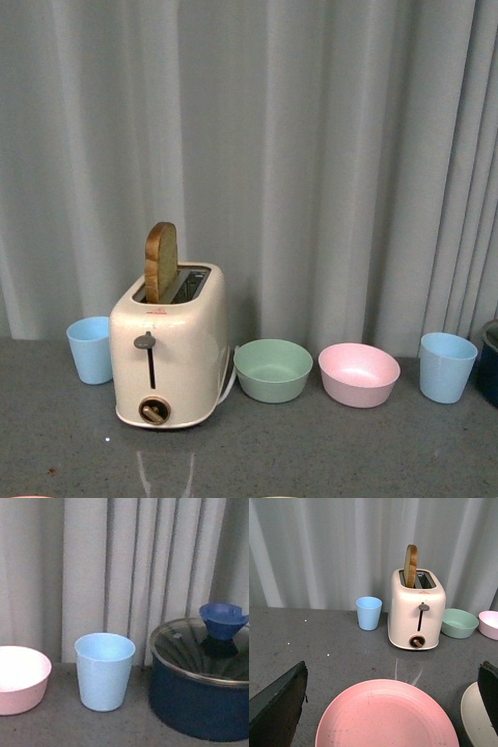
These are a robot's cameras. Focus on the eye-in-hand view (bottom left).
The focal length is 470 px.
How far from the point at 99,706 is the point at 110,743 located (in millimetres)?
63

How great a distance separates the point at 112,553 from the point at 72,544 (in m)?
0.05

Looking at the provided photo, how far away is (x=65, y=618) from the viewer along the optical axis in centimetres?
67.5

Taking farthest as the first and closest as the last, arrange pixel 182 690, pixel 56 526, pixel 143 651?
pixel 143 651 > pixel 56 526 > pixel 182 690

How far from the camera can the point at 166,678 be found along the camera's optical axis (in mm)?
558

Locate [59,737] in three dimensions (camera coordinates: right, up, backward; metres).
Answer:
(-0.077, -0.135, -0.538)

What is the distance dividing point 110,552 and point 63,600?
0.321 ft

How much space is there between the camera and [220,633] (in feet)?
1.87

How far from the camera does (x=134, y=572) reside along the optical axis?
641 mm

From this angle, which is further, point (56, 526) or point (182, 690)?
point (56, 526)

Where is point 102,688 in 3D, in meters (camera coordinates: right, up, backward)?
(-0.027, -0.082, -0.574)

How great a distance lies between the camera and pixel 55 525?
0.63m

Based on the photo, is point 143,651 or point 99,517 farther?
point 143,651

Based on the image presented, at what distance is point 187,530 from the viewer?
611 millimetres

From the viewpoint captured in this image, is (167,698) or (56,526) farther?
(56,526)

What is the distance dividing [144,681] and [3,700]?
20.9 centimetres

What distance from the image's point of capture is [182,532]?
0.61 meters

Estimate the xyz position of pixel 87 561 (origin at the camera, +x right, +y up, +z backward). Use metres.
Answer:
(-0.049, 0.078, -0.621)

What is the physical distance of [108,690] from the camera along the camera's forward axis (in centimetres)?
57.5

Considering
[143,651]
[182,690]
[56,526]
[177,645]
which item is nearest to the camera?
[182,690]

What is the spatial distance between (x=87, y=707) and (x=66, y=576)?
7.14 inches

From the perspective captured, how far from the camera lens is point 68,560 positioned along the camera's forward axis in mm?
629

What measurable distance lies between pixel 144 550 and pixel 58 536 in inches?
4.71
